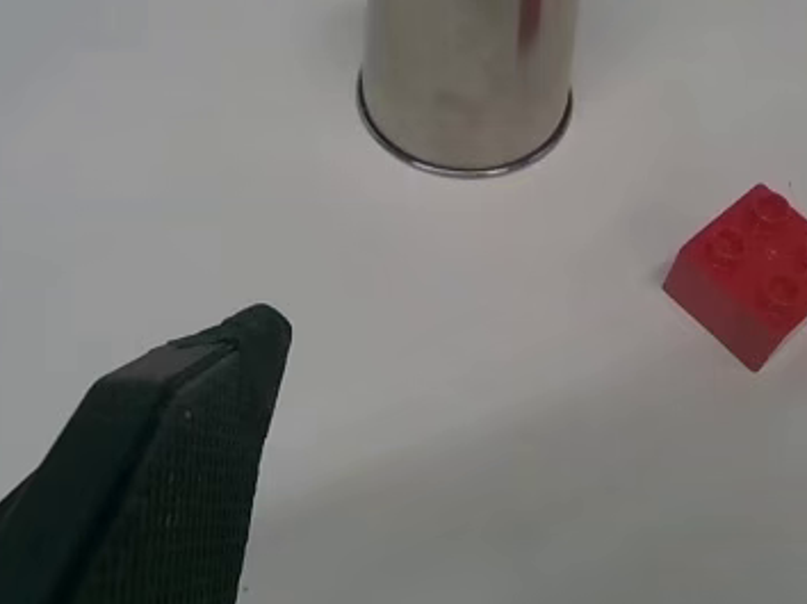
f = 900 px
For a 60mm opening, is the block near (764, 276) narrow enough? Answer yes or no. Yes.
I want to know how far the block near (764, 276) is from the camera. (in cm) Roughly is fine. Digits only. 21
